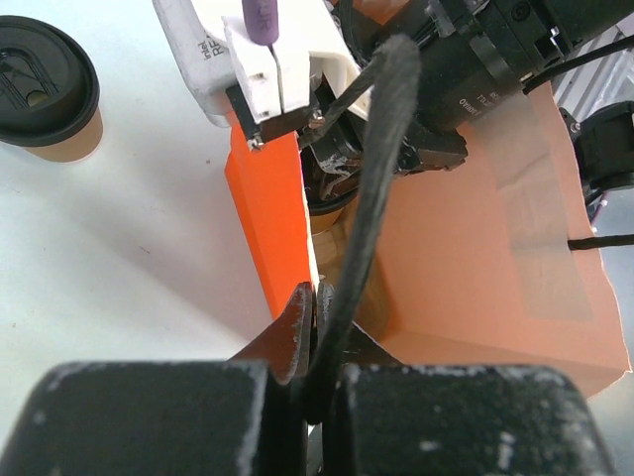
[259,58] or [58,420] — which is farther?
[259,58]

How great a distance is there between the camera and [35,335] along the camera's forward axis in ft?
1.057

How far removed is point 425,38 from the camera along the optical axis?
0.152 meters

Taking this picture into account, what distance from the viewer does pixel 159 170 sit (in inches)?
14.57

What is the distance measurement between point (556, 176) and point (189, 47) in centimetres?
17.2

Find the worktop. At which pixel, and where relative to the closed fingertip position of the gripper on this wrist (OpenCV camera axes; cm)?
(119,258), offset (-18.1, -0.2, 20.0)

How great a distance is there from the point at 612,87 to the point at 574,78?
0.079 m

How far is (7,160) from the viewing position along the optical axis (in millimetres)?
331

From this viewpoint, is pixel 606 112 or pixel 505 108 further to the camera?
pixel 606 112

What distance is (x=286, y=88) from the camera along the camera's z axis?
0.324ft

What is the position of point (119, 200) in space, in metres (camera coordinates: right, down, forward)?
(-0.186, -0.037, 0.355)

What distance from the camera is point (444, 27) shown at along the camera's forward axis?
5.68 inches

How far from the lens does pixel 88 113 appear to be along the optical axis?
27.8 cm

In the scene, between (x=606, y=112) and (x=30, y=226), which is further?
(x=606, y=112)

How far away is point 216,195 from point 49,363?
0.203 m

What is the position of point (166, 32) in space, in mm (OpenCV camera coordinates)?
(-43, -58, 107)

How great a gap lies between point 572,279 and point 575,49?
105 mm

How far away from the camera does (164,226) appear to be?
36.5 centimetres
